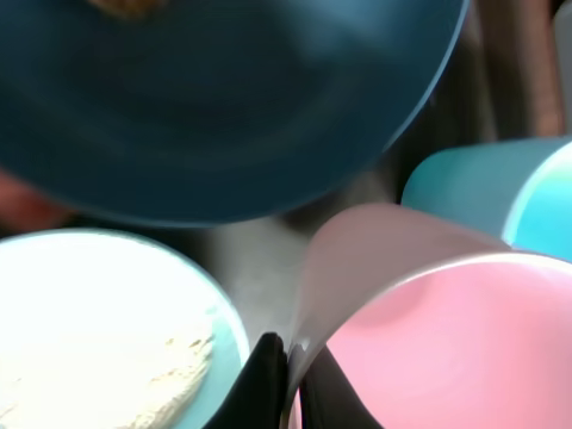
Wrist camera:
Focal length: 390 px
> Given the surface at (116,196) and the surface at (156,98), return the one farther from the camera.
the surface at (156,98)
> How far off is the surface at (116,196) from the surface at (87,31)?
0.075 meters
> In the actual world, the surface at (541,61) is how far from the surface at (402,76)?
0.114 meters
